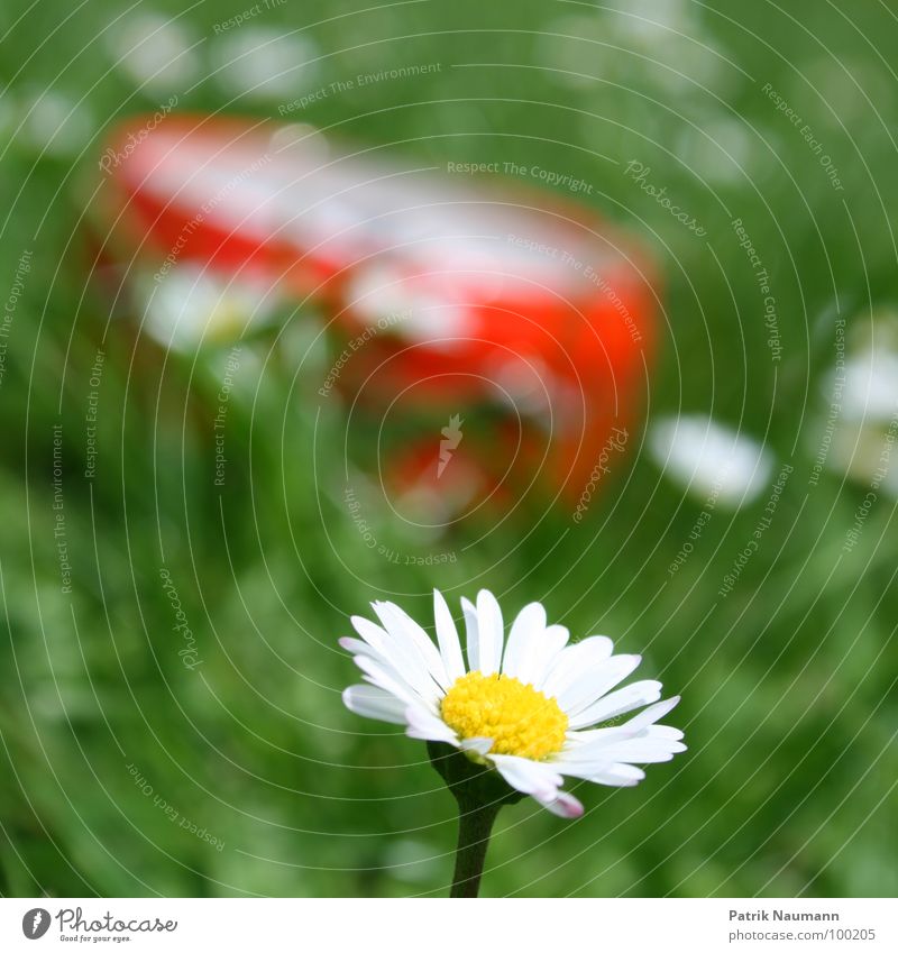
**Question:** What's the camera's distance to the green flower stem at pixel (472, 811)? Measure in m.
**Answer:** Somewhere near 0.128 m.

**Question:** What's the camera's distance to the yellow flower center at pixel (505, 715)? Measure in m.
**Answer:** Somewhere near 0.132 m.

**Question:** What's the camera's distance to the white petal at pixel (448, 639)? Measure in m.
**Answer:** Somewhere near 0.137 m.

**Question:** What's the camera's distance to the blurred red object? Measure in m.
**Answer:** Somewhere near 0.317 m.

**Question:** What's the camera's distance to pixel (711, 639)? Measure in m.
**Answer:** Somewhere near 0.293 m.

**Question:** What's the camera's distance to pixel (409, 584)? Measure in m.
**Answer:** Somewhere near 0.290 m.

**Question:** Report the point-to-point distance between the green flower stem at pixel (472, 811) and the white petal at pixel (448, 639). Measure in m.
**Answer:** Looks like 0.014 m.

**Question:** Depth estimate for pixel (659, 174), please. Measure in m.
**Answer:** Estimated at 0.440 m.

